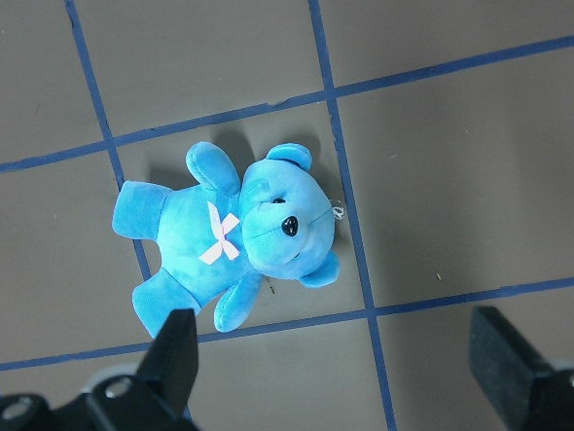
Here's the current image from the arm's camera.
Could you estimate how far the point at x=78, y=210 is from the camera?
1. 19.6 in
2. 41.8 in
1
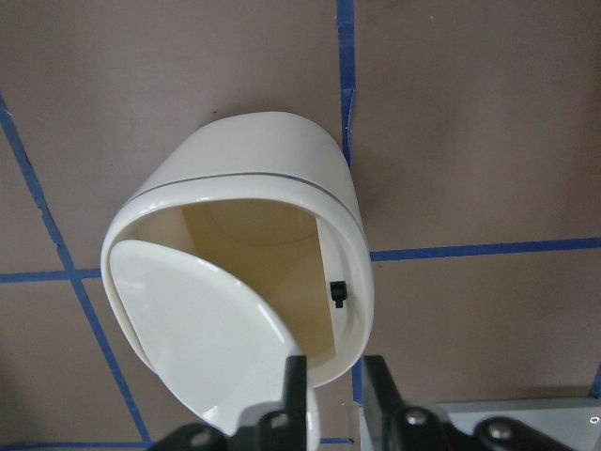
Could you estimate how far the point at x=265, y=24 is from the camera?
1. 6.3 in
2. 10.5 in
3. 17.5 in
2
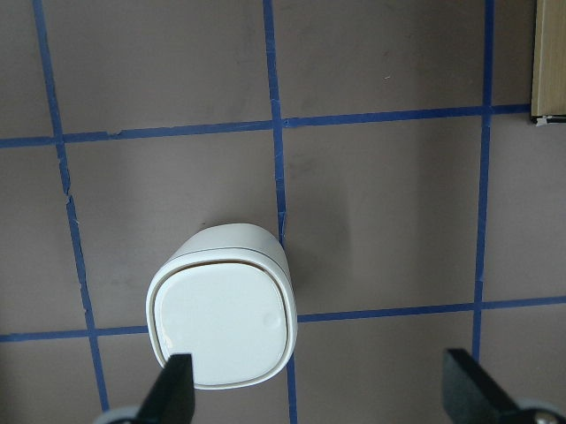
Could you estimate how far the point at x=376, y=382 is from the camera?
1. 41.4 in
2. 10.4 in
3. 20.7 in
3
